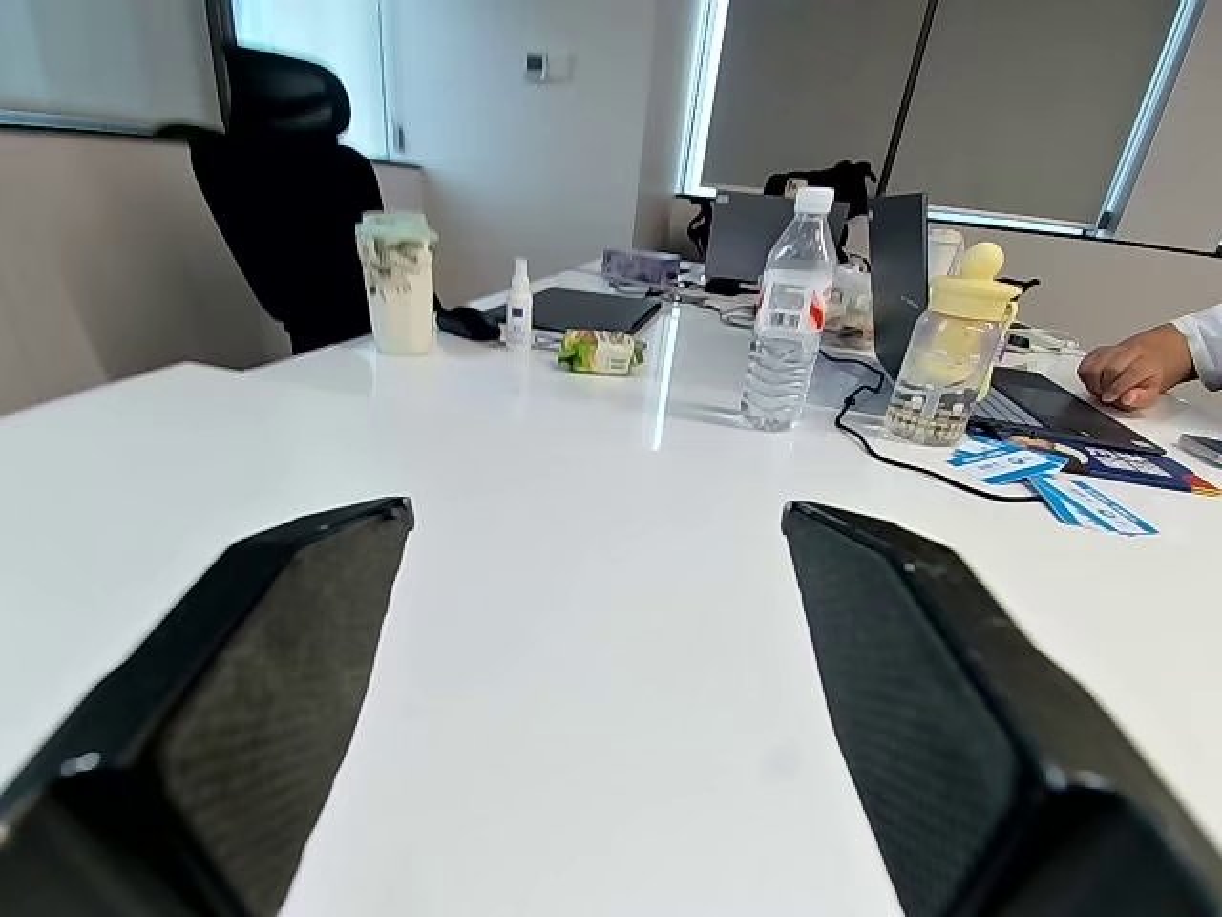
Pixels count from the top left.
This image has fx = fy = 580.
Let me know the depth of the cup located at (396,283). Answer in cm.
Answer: 63.9
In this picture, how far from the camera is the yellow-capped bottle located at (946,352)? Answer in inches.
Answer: 22.0
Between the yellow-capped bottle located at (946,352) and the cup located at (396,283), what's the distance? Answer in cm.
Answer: 57.4
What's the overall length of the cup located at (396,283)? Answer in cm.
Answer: 15.5
